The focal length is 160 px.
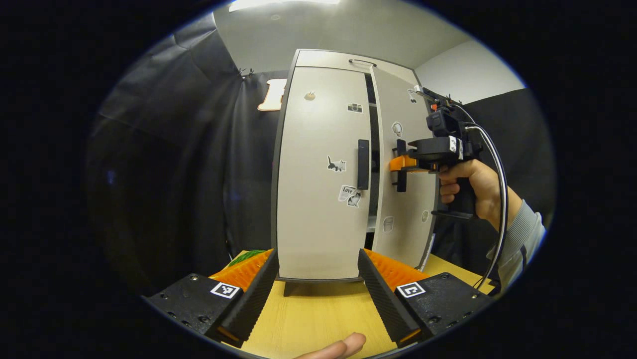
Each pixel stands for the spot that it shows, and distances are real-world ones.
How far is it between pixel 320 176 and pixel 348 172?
0.244 ft

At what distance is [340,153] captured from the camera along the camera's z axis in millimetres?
408

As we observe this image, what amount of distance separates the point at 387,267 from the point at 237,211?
86.6 centimetres

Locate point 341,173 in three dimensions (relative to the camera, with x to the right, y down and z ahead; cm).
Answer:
(5.9, -2.4, 40.8)

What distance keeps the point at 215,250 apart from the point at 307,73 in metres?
0.978

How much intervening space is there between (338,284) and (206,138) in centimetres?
91.5

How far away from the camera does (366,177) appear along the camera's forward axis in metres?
0.382

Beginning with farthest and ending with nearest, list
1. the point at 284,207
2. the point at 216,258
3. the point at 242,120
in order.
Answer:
the point at 242,120, the point at 216,258, the point at 284,207

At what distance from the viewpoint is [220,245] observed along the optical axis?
68.9cm

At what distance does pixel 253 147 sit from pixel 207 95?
415 millimetres

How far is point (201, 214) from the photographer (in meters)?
0.575

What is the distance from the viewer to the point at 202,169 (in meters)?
0.580

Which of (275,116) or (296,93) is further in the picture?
(275,116)

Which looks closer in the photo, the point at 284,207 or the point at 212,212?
the point at 284,207

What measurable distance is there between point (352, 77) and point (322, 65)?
0.392 feet

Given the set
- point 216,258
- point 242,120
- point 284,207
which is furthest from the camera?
point 242,120

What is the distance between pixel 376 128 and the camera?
41.9 centimetres

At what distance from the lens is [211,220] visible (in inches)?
25.50

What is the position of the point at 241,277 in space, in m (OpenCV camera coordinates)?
(-0.054, 0.076, 0.083)

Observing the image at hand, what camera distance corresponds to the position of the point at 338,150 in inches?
16.05

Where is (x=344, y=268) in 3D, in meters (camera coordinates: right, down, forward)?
(0.078, 0.297, 0.416)

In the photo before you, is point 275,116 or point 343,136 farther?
point 275,116

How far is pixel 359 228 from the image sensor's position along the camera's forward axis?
1.368 feet
